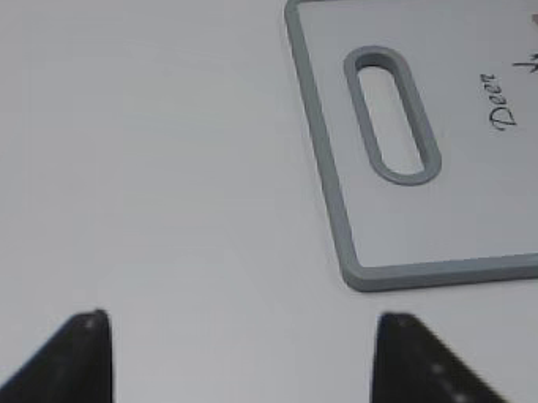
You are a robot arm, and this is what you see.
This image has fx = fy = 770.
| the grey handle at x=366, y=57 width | 41 mm. |
